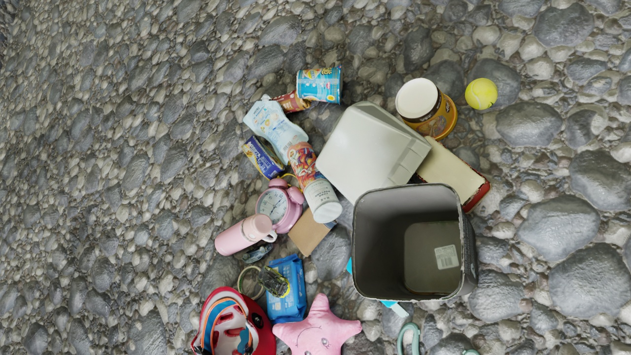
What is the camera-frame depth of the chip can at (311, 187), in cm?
109.0
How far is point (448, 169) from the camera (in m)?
0.899
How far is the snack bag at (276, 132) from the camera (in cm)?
120.2
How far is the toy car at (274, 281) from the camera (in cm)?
104.8
